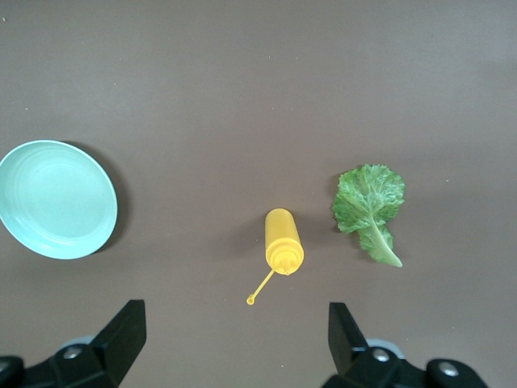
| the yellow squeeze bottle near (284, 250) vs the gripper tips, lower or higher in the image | Higher. |
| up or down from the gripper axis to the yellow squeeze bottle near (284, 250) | Down. |
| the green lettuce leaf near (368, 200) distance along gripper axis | 33.1 cm. |
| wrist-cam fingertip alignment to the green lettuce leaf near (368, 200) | 18.5 cm right; 1.4 cm up. |
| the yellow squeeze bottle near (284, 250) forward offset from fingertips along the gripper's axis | 21.4 cm. |
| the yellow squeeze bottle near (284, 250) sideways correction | 4.2 cm right. |
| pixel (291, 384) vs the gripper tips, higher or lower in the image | Lower. |
